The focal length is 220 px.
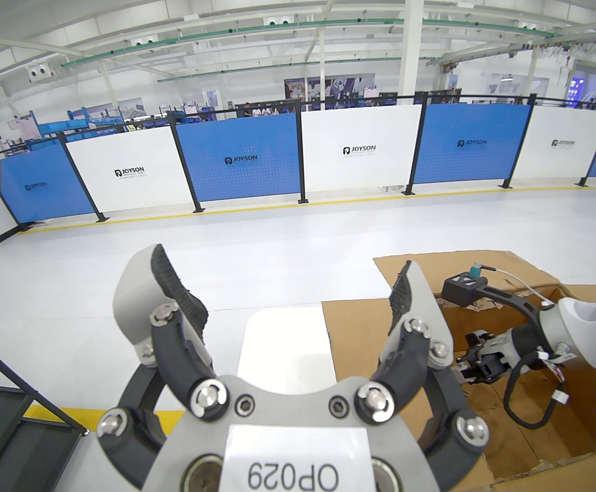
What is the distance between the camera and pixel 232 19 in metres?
6.319

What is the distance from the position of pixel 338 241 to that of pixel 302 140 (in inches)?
53.58

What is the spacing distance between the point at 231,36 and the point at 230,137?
7.293 meters

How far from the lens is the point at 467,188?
10.236 feet

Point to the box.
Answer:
(368,326)

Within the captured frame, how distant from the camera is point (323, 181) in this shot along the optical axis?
287.6 cm

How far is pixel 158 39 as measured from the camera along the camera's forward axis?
6880mm

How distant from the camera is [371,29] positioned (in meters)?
6.949

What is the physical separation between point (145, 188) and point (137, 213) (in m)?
0.428

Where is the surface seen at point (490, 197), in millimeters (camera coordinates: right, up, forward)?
(2655, 720, 2806)

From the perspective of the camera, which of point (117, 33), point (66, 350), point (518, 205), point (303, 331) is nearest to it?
point (303, 331)

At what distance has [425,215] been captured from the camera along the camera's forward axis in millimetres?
2447

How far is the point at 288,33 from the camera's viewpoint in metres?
7.302

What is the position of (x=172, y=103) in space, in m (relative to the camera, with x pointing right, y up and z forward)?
(-4.617, 5.888, 8.491)

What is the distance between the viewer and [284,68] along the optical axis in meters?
8.138

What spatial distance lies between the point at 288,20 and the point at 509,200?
7997mm

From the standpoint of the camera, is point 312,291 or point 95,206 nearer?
point 312,291

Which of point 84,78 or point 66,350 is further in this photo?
point 84,78
